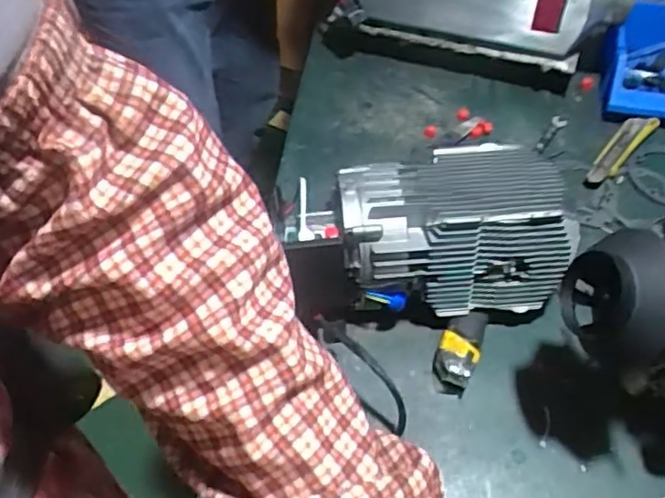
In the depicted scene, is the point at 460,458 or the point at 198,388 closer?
the point at 198,388

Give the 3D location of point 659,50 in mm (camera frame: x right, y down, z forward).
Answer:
(466, -283, 900)

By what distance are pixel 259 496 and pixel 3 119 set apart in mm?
179

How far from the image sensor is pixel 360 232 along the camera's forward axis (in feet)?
1.867

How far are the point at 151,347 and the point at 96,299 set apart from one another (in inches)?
1.22

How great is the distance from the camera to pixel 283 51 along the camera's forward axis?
161.1 centimetres

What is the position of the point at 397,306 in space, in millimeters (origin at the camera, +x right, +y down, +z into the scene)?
(63, 55, 613)

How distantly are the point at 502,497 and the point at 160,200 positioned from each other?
431mm

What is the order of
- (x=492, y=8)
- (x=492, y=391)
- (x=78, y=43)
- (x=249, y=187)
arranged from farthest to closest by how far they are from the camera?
(x=492, y=8) > (x=492, y=391) > (x=249, y=187) > (x=78, y=43)

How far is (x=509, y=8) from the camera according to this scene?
784mm

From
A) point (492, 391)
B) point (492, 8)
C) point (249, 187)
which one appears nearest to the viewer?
point (249, 187)

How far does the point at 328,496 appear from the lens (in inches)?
10.26

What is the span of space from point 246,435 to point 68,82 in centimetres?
15.3

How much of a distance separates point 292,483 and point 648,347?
30.9 cm

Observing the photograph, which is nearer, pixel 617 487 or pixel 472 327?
pixel 617 487

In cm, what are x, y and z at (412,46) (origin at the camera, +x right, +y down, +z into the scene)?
(11.0, -28.0, 87.1)

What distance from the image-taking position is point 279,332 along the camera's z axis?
0.871 ft

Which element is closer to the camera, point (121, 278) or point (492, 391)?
point (121, 278)

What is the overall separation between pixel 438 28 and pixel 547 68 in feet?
0.505

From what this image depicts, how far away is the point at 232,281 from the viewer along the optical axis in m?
0.260

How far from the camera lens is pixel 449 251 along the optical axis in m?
0.571

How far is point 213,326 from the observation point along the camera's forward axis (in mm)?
252

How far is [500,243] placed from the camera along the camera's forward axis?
0.571 m
